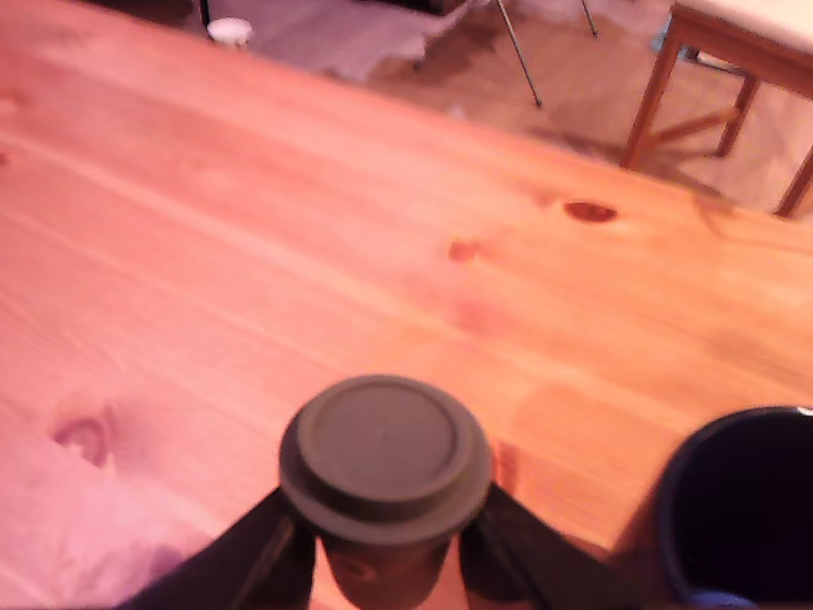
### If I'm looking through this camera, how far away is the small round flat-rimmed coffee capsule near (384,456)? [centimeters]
Somewhere near 10.5 centimeters.

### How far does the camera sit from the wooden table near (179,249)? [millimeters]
Maybe 345 millimeters.

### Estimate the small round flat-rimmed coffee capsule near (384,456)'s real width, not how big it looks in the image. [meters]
Just about 0.036 meters.

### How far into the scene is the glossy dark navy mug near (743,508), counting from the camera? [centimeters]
Looks like 18.3 centimeters.

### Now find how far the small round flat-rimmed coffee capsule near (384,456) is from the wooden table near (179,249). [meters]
Just about 0.267 meters.

